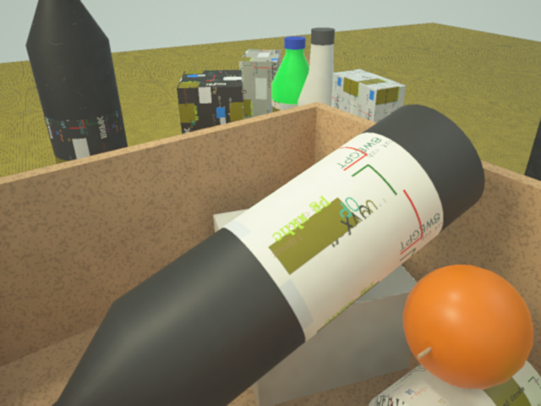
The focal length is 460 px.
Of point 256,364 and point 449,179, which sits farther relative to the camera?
point 449,179

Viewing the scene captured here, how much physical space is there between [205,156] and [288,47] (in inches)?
10.67

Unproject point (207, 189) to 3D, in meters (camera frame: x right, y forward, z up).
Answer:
(-0.063, 0.458, 0.013)

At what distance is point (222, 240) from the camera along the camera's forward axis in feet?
0.865

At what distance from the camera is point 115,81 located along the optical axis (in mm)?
540

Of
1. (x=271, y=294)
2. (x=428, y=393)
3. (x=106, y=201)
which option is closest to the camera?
(x=271, y=294)

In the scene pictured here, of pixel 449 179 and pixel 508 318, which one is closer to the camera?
pixel 508 318

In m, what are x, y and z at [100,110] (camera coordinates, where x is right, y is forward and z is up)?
(-0.195, 0.522, 0.106)

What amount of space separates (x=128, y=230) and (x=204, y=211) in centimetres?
7.9

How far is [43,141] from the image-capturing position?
251.1 centimetres

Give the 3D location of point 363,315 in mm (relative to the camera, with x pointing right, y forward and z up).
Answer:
(71, 345, -85)

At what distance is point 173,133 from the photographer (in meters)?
2.603

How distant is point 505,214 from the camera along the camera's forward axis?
0.354m

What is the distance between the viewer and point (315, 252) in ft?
0.832

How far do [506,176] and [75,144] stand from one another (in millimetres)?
447

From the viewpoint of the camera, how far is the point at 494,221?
0.363m

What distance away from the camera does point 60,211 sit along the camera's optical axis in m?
0.378

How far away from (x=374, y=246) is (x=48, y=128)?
432 mm

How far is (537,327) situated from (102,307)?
15.03 inches

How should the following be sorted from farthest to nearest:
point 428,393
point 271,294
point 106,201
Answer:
point 106,201 → point 428,393 → point 271,294

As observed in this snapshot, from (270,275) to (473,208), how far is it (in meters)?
0.215

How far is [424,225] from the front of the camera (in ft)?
0.922
